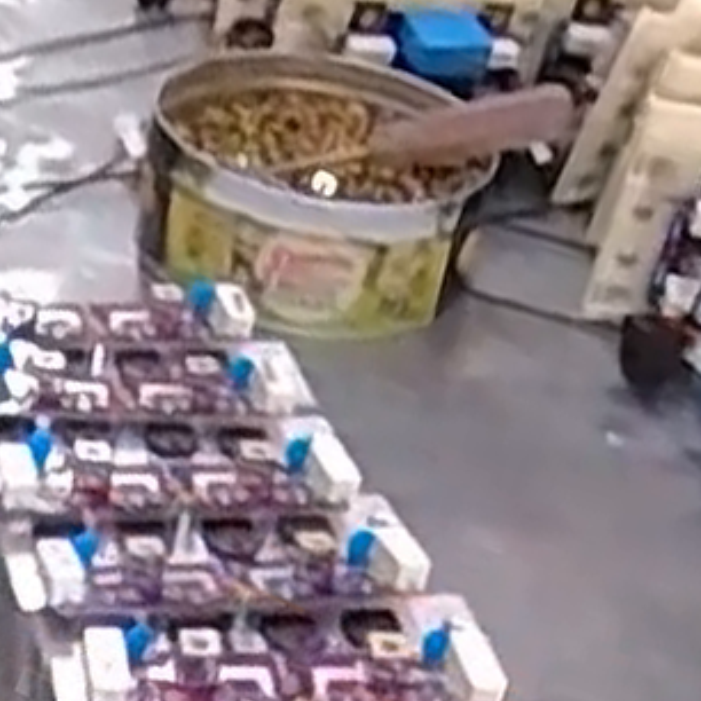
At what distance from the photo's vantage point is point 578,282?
770 millimetres

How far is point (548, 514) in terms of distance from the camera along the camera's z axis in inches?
24.33

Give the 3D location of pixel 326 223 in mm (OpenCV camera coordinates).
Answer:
(-10, -49, 664)

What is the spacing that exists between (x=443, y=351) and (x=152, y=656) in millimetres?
299

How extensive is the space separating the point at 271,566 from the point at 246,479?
3.8cm

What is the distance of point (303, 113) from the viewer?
2.545 ft

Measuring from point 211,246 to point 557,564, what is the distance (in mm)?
195

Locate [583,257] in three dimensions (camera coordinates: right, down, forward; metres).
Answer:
(0.106, -0.042, 0.790)

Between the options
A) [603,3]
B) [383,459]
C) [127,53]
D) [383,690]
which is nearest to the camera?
[383,690]

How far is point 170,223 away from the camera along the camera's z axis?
693 mm

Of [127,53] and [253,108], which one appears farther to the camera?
[127,53]

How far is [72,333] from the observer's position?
582 mm

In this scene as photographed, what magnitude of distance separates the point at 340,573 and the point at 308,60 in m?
0.358

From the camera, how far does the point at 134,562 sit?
0.473m

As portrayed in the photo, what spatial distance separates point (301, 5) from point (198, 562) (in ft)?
1.235

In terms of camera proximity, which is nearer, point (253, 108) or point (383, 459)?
point (383, 459)

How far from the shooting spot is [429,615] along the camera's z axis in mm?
478

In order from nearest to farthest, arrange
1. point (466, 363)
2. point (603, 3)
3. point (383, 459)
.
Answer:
point (383, 459)
point (466, 363)
point (603, 3)

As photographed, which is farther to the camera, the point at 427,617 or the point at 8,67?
the point at 8,67

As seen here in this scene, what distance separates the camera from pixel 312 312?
681 millimetres

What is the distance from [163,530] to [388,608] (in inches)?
2.70

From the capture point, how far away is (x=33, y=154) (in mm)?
808

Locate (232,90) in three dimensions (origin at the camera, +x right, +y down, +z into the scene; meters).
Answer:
(-0.054, -0.118, 0.774)
